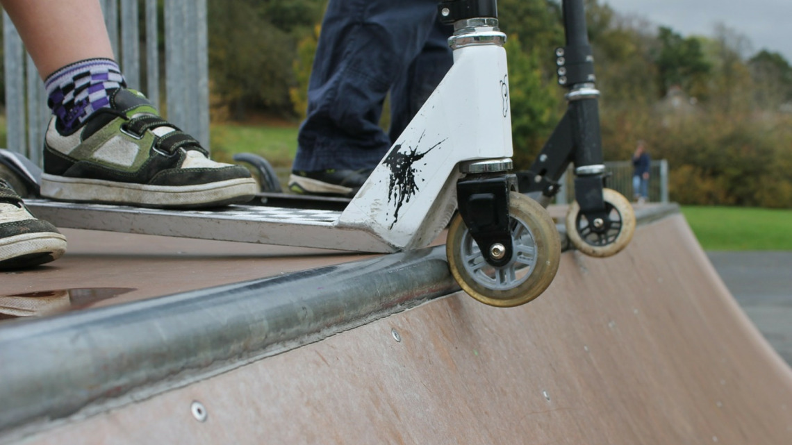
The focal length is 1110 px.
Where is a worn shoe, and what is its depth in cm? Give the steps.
Pixel: (136, 162)
Edges: (44, 146), (255, 182)
Size in the image = sqrt((255 - 44)^2 + (182 - 146)^2) = 214 px
Real size ≈ 22.5 cm
Distance = focal length * real size / size in the image = 1110 * 22.5 / 214 = 116.7 cm
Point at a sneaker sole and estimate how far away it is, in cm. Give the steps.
Pixel: (147, 192)
Edges: (41, 189), (255, 194)
Size in the image = sqrt((255 - 41)^2 + (194 - 189)^2) = 214 px
Real size ≈ 22.6 cm
Distance = focal length * real size / size in the image = 1110 * 22.6 / 214 = 117.2 cm
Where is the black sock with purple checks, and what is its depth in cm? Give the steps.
Pixel: (81, 90)
Edges: (52, 113), (117, 63)
Size in the image = sqrt((117 - 52)^2 + (113 - 63)^2) = 82 px
Real size ≈ 8.7 cm
Distance = focal length * real size / size in the image = 1110 * 8.7 / 82 = 117.8 cm
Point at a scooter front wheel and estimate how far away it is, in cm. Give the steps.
Pixel: (521, 263)
Edges: (457, 282), (558, 232)
Size in the image = sqrt((558 - 457)^2 + (282 - 232)^2) = 113 px
Real size ≈ 10.2 cm
Distance = focal length * real size / size in the image = 1110 * 10.2 / 113 = 100.2 cm
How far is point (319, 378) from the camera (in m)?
0.823
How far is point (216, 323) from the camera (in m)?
0.765
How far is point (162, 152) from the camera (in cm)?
115.7
